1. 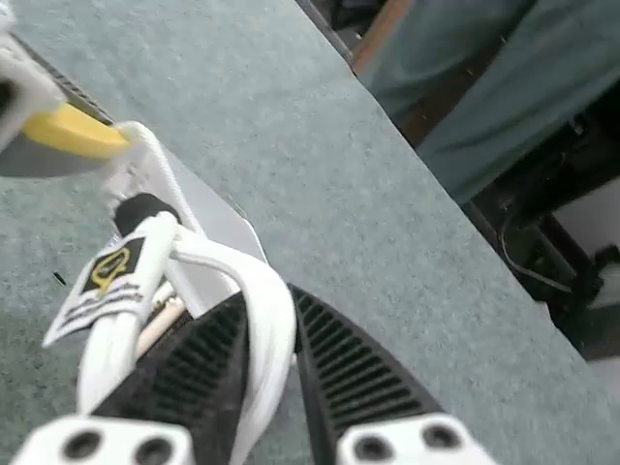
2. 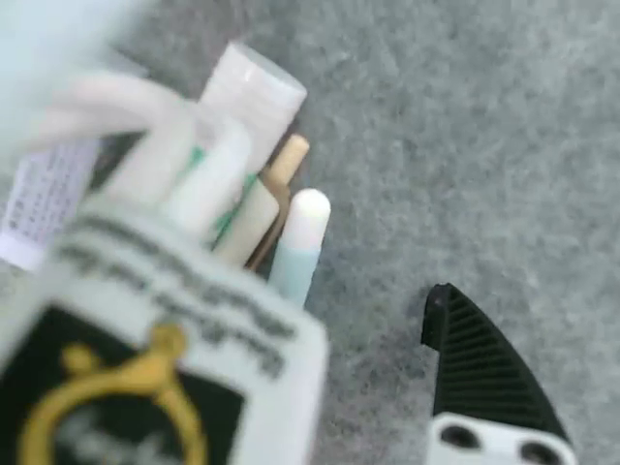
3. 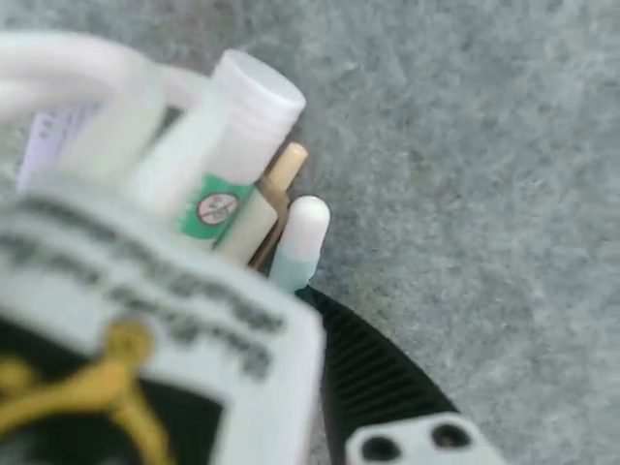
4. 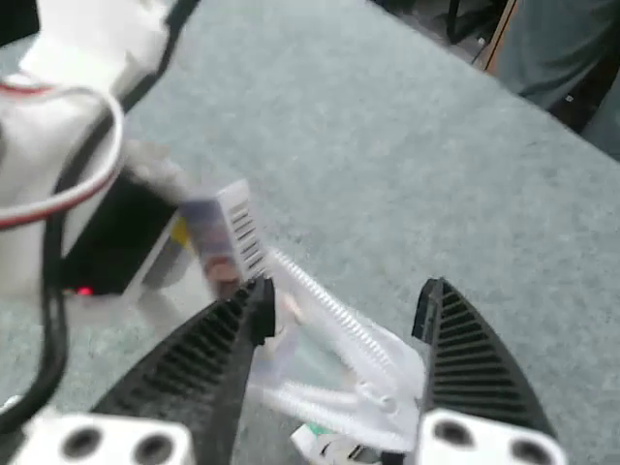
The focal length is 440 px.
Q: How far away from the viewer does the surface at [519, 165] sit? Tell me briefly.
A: Around 16.2 inches.
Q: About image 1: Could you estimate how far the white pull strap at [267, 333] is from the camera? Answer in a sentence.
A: I'd say 4.6 inches.
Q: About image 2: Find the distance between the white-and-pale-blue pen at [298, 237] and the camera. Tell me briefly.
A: 4.3 inches, roughly.
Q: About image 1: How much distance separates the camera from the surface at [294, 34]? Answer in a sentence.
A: It's about 22.9 inches away.
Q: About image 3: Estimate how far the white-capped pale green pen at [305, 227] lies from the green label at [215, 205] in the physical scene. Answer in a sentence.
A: They're about 0.9 inches apart.
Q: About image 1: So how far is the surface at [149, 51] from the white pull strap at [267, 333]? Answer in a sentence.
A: I'd say 17.7 inches.
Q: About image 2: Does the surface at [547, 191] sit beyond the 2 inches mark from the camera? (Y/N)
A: Y
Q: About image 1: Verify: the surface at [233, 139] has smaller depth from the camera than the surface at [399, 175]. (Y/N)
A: Y
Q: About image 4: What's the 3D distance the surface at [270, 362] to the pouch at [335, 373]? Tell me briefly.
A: About 0.9 inches apart.
